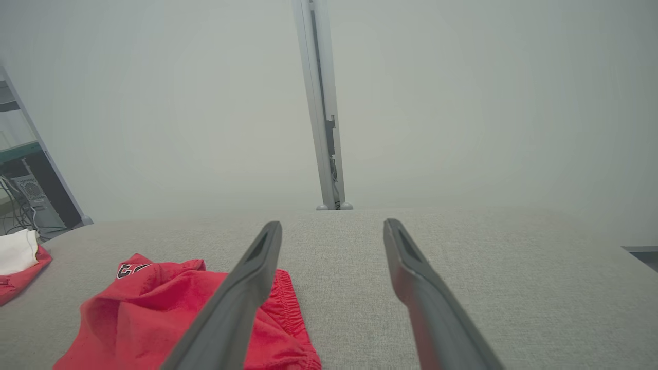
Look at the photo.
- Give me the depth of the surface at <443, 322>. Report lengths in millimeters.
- I'd estimate 64 millimeters.
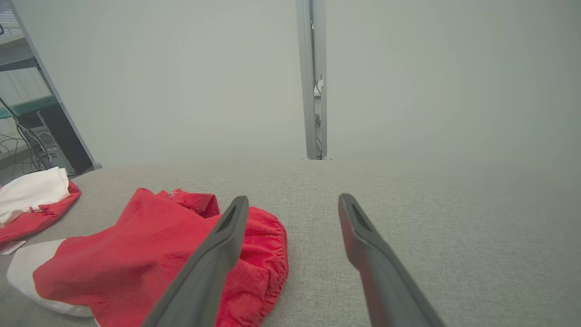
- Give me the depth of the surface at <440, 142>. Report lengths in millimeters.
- I'd estimate 678 millimeters.
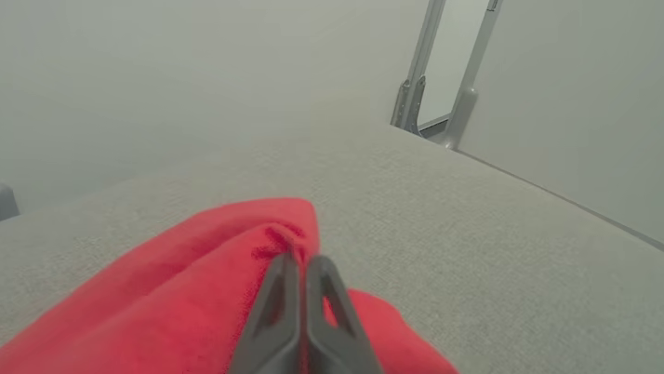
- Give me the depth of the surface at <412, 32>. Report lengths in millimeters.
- I'd estimate 1165 millimeters.
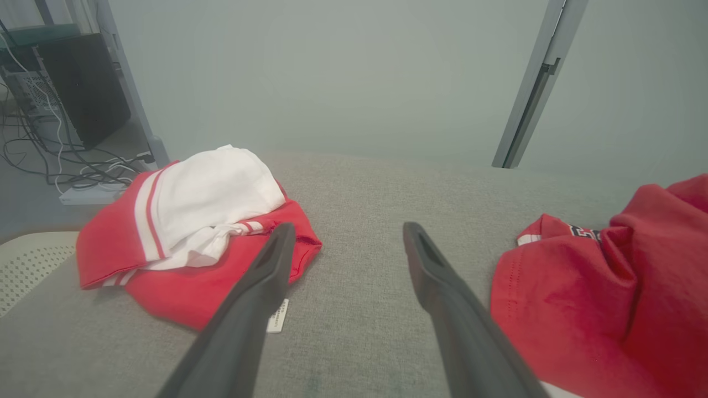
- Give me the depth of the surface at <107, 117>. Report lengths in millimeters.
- I'd estimate 1435 millimeters.
